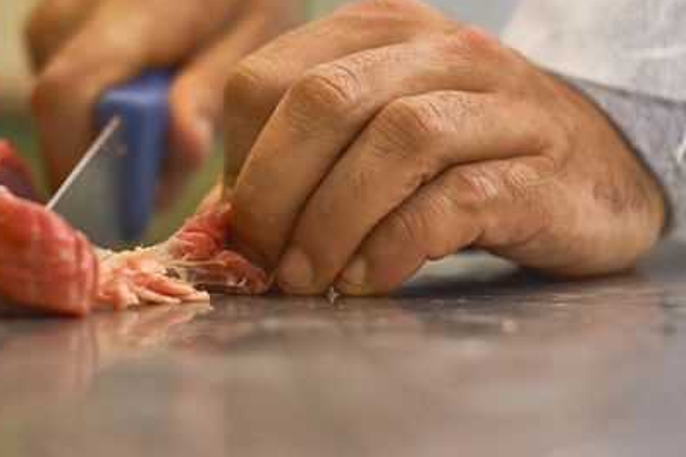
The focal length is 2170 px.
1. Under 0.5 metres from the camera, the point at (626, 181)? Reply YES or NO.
NO
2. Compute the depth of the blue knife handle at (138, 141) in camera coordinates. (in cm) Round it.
That's 79 centimetres.
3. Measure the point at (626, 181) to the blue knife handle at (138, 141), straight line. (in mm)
Close to 195 millimetres.
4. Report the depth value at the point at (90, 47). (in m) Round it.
It's 0.82 metres away.
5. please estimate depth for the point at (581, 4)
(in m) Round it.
The depth is 0.71 metres.
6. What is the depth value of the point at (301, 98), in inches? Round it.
Close to 24 inches.
